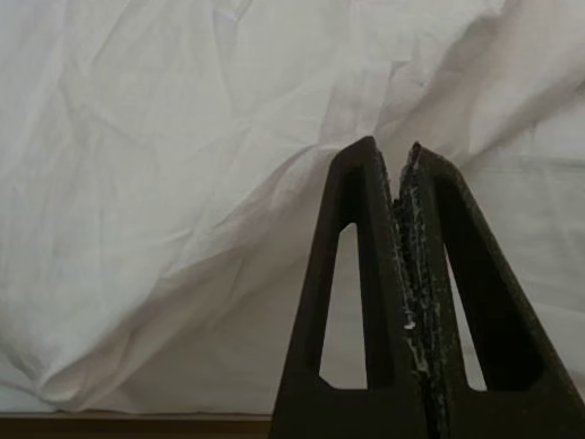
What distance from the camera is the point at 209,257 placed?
0.302m

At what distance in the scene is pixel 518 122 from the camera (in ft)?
1.318

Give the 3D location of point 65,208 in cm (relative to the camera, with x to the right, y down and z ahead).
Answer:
(-9.3, -0.5, 30.8)

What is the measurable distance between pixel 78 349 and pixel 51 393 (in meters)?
0.020

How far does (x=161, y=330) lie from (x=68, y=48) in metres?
0.140

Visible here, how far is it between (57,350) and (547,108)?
284 millimetres

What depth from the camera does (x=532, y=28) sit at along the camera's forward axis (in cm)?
39.2

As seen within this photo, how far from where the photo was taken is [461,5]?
34.0 cm

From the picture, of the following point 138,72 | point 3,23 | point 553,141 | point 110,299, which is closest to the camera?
point 110,299

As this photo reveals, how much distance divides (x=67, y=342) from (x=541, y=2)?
299mm

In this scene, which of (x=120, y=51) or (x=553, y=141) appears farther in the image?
(x=553, y=141)

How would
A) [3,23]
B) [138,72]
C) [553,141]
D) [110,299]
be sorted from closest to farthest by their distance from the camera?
[110,299] < [138,72] < [3,23] < [553,141]

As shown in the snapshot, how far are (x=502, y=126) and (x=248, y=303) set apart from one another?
0.190 m

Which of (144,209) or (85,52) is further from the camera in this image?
(85,52)

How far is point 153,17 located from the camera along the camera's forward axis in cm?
34.8

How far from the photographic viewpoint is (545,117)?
1.353 ft

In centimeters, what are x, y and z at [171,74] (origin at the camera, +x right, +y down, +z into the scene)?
(-5.3, -6.4, 32.6)

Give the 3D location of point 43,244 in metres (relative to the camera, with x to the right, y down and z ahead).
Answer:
(-0.101, 0.010, 0.306)

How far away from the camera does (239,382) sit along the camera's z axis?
517mm

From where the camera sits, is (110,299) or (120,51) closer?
(110,299)

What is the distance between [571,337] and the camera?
47.2 centimetres

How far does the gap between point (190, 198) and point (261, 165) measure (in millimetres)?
32

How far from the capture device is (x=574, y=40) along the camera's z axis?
0.390 m
